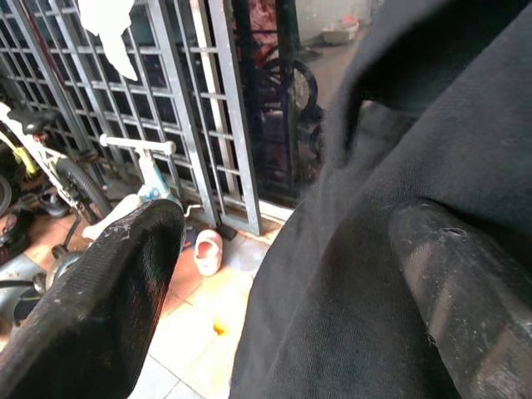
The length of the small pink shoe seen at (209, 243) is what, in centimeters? 15.4 centimeters.
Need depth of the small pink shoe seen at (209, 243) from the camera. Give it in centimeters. 114.9 centimeters.
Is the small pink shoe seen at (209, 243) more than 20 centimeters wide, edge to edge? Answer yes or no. No.
